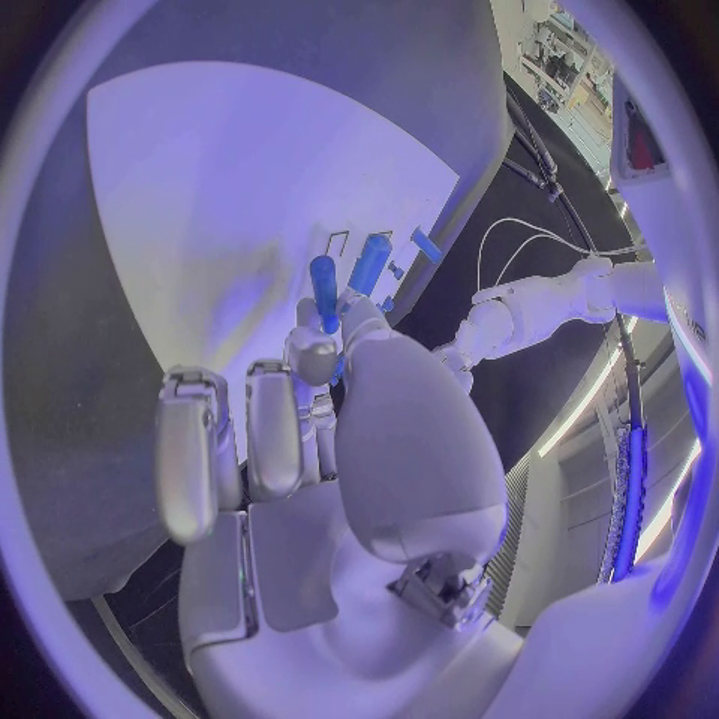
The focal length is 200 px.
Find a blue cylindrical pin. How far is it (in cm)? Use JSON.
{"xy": [366, 273], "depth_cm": 15.8}
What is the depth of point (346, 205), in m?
0.126
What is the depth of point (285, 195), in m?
0.087
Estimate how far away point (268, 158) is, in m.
0.067
